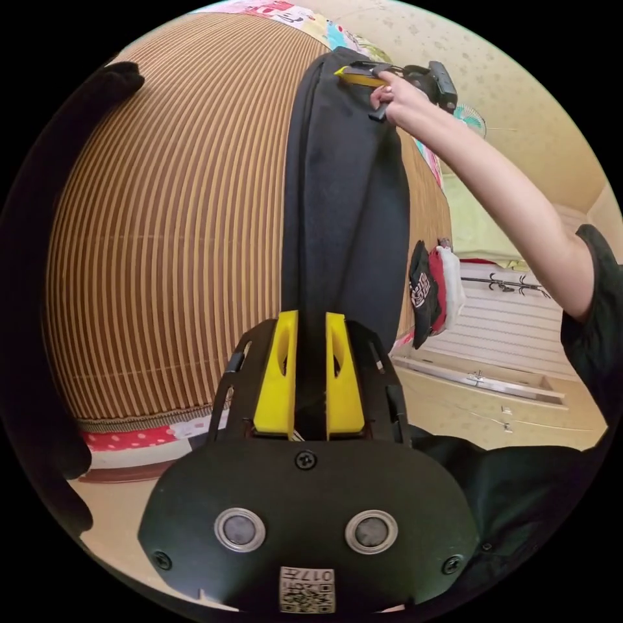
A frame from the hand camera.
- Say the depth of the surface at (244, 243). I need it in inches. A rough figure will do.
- It's 7 in away.
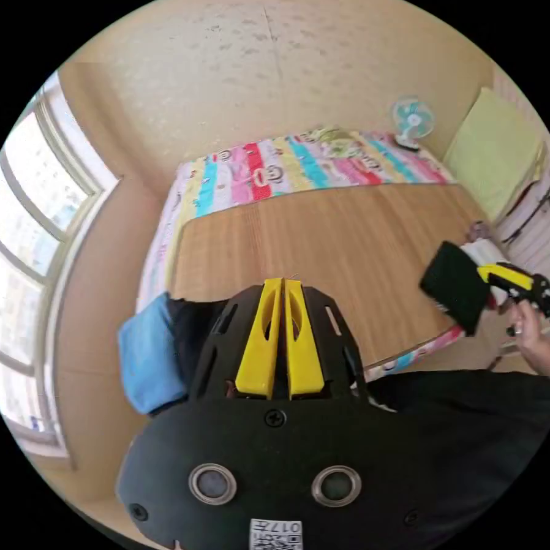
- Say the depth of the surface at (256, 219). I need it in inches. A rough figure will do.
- It's 30 in away.
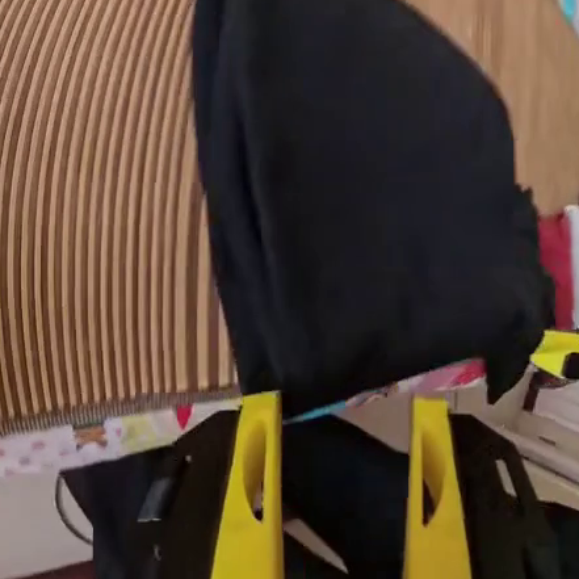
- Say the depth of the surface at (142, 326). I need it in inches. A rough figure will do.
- It's 11 in away.
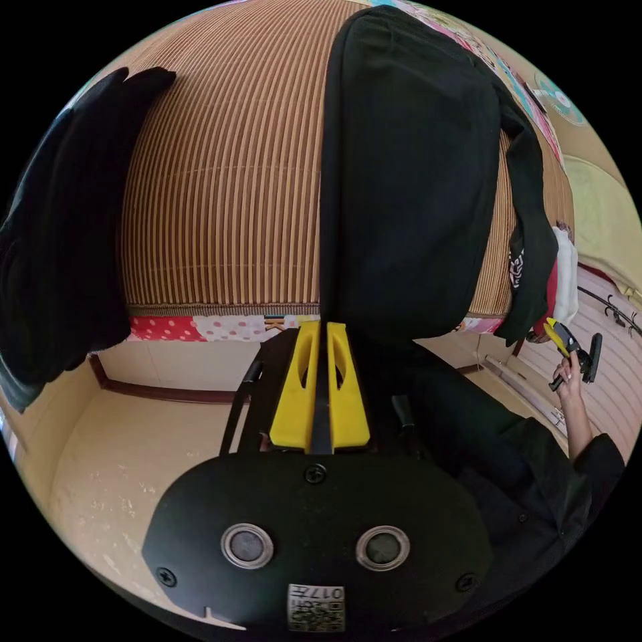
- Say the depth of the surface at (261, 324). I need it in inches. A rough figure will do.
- It's 10 in away.
